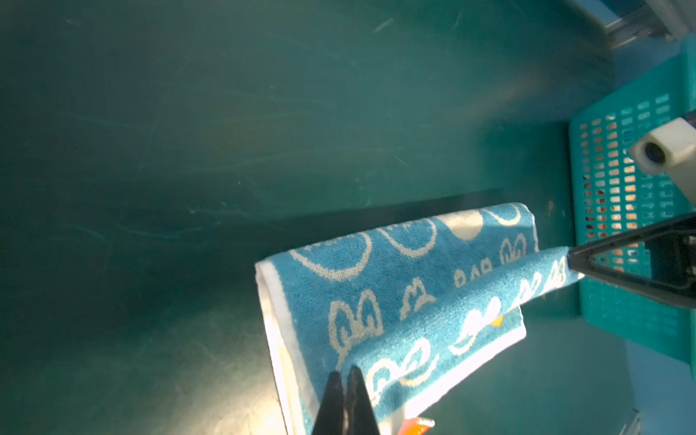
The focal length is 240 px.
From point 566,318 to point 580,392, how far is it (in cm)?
11.9

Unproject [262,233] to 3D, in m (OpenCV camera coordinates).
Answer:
(-0.046, 0.004, 0.137)

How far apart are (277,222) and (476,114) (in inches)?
8.43

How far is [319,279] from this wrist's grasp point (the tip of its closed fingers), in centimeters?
4.4

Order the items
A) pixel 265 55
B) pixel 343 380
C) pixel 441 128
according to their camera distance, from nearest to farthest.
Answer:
pixel 343 380
pixel 265 55
pixel 441 128

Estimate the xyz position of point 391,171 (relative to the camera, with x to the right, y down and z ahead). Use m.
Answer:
(0.035, -0.038, 0.182)

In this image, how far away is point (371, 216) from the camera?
0.173 m

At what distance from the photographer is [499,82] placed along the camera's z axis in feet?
0.827

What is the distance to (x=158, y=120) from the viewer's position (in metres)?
0.115

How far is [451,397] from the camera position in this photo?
8.39 inches

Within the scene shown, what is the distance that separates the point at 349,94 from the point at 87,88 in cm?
13.2

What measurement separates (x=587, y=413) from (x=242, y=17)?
0.604 meters

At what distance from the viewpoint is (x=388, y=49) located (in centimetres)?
18.2

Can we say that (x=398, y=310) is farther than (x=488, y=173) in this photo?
No

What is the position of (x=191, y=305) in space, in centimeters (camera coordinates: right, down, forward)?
(-7.6, 3.6, 12.1)

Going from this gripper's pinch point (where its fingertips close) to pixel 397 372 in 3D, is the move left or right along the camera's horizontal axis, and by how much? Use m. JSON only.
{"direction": "right", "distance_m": 0.025}

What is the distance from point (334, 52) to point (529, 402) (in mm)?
389

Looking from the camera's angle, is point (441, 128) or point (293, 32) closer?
point (293, 32)

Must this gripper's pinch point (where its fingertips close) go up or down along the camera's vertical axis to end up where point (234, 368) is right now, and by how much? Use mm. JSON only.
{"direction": "down", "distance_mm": 20}

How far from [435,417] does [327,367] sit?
15.1 centimetres

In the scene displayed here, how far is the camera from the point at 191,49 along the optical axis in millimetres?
122

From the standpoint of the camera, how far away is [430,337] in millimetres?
126

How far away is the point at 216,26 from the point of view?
127 mm

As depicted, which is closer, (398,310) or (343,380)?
(343,380)

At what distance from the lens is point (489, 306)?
154mm

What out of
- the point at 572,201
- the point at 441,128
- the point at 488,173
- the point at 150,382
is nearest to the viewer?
the point at 150,382

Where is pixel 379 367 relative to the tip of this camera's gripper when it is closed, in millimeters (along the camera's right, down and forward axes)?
(16, 7, 14)
